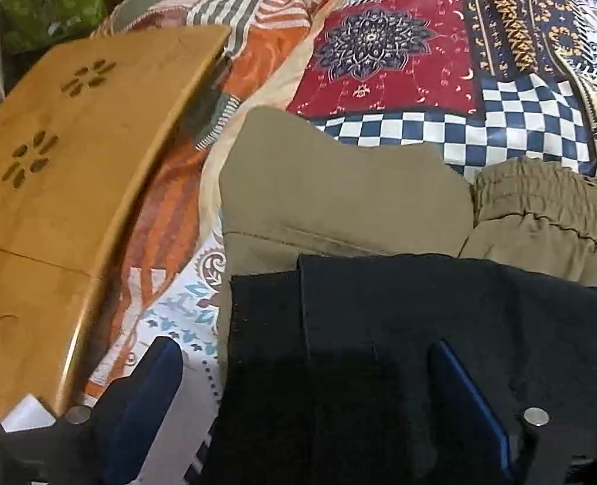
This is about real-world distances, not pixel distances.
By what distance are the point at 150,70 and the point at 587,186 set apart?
1.418 feet

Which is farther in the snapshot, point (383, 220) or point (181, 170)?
point (181, 170)

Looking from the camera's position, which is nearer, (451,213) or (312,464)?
(312,464)

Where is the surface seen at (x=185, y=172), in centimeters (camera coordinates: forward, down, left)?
(34.1, -7.0, 11.2)

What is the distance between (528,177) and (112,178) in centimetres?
31.3

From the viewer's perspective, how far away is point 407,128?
9.20 inches

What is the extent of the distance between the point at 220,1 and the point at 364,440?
642mm

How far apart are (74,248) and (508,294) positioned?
0.291 meters

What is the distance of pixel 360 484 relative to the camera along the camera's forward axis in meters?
0.088

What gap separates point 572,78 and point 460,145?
136 millimetres

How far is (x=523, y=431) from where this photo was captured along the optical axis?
0.195 ft

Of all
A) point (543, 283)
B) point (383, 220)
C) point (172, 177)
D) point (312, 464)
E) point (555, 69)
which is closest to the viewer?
point (312, 464)

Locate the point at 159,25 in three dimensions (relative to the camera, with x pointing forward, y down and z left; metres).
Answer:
(0.463, -0.341, 0.220)

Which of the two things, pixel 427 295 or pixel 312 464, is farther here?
pixel 427 295

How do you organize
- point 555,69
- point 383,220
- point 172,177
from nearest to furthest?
point 383,220
point 555,69
point 172,177

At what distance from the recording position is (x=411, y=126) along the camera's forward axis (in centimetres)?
23.3

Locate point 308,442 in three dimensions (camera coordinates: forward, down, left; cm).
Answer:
(9.7, 6.0, -0.3)

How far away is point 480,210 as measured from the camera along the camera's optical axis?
18.0cm

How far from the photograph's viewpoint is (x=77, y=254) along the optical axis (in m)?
0.248

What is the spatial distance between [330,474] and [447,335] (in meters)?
0.059

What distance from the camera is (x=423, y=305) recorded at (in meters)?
0.118

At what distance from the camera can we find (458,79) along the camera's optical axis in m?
0.242

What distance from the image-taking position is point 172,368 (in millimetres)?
106
